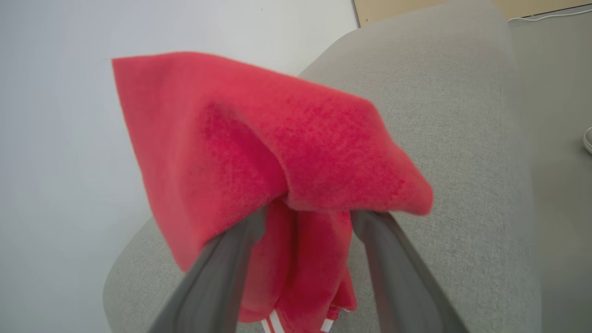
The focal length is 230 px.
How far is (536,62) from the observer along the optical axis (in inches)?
31.18

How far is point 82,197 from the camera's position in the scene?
50.9 cm

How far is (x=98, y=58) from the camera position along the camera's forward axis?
1.554 ft

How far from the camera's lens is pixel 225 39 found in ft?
2.240

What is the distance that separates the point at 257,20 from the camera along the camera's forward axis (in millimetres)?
751

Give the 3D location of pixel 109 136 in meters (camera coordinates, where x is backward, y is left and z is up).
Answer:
(-0.529, 0.440, 0.067)

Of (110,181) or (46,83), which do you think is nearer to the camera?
(46,83)

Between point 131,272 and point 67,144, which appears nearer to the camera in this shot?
point 131,272

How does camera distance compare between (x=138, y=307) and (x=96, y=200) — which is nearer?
(x=138, y=307)

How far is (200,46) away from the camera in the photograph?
2.058 feet

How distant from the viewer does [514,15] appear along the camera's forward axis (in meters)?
1.036

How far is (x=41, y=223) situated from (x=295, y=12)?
3.233 feet

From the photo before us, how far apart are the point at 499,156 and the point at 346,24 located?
116.7cm

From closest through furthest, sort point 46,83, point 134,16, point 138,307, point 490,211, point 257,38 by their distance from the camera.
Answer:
point 490,211, point 138,307, point 46,83, point 134,16, point 257,38

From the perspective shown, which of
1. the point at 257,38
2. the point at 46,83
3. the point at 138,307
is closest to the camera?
the point at 138,307

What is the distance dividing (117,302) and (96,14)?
0.547 metres

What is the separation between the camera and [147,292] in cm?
25.5

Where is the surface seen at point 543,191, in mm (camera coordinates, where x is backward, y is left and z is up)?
(-494, -562, -62)

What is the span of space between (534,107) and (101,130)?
3.881ft

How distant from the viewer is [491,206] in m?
0.180

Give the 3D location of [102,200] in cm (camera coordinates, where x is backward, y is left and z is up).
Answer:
(-54.1, 46.9, -8.7)

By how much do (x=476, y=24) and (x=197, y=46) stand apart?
2.081 ft

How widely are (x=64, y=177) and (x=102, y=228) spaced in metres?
0.155
